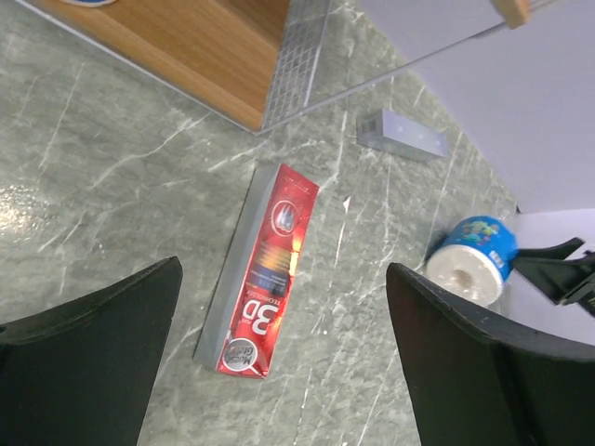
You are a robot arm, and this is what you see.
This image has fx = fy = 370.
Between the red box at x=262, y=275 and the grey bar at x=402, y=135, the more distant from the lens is the grey bar.
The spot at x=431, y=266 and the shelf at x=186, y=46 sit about 485 millimetres from each other.
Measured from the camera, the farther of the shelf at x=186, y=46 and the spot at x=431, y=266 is the spot at x=431, y=266.
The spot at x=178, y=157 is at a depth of 325 millimetres.
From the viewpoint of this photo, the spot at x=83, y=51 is 278 millimetres away.
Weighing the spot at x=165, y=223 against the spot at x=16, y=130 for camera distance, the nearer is the spot at x=16, y=130.
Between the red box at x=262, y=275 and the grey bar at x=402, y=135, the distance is 291 millimetres.
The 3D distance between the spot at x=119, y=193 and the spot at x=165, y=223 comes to 44 millimetres.
